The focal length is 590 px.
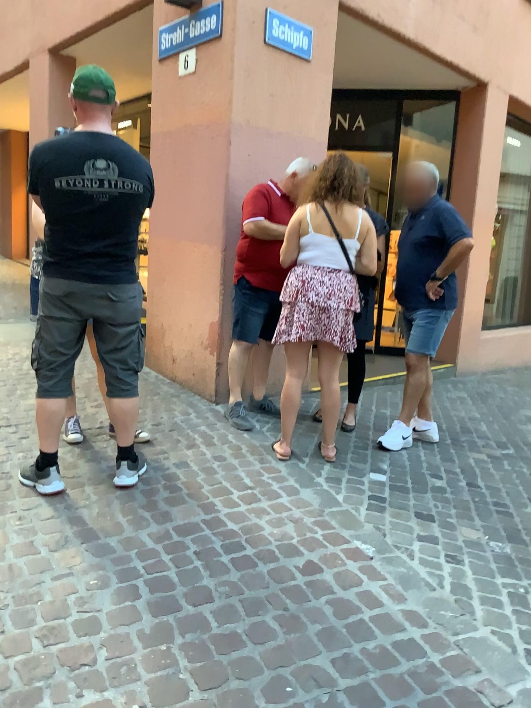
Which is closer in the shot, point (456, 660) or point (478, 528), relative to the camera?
point (456, 660)

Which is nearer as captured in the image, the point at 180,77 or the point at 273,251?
the point at 273,251

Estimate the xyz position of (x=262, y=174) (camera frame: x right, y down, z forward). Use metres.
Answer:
(-0.01, -1.14, 3.91)

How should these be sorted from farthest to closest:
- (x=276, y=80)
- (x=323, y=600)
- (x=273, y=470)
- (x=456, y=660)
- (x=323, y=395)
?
1. (x=276, y=80)
2. (x=323, y=395)
3. (x=273, y=470)
4. (x=323, y=600)
5. (x=456, y=660)

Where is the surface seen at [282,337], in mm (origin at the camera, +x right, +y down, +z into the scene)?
(92, -46, 3080)

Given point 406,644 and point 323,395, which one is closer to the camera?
point 406,644

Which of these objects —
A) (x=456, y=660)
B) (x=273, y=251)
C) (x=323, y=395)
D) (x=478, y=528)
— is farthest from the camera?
(x=273, y=251)

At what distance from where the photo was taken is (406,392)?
11.8 feet

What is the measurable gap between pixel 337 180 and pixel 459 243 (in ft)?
2.94

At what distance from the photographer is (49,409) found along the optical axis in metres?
2.49

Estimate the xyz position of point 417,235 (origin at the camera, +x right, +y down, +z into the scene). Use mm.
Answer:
(917, -665, 3533)

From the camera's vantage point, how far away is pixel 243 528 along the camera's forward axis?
7.65 ft

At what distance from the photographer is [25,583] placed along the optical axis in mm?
1899

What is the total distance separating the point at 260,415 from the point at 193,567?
5.72 ft

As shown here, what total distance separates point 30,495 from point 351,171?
2.20 m

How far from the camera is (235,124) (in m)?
3.70

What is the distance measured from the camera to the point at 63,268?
2.44 meters

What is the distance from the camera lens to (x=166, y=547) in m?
2.15

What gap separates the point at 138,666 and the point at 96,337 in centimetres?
143

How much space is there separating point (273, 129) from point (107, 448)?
2342mm

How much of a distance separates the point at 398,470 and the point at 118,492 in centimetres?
143

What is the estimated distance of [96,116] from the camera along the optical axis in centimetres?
231

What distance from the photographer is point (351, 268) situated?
121 inches
